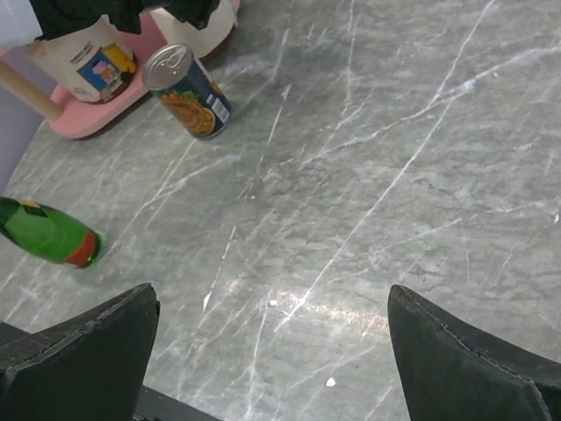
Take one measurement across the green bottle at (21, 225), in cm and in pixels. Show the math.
Actual span: about 5.3 cm
Opposite edges: (14, 242), (31, 203)
Apparent span = sqrt((31 - 14)^2 + (242 - 203)^2) = 43 px
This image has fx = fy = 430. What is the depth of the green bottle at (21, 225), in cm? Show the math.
Distance from the camera = focal length * actual span / apparent span = 430 * 5.3 / 43 = 53.0 cm
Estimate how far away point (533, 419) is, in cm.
6.1
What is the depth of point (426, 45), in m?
0.527
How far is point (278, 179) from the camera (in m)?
0.534
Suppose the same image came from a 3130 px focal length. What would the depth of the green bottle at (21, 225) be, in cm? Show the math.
Distance from the camera = focal length * actual span / apparent span = 3130 * 5.3 / 43 = 385.8 cm
